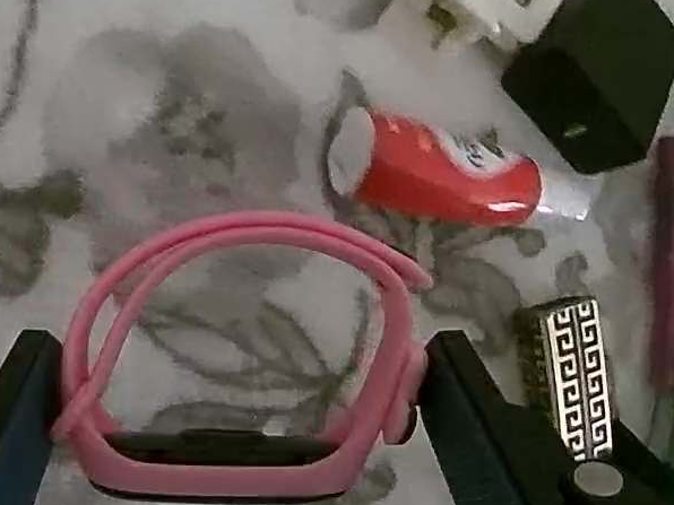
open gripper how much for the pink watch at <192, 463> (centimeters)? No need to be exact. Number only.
6
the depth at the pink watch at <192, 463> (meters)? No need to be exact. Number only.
0.10
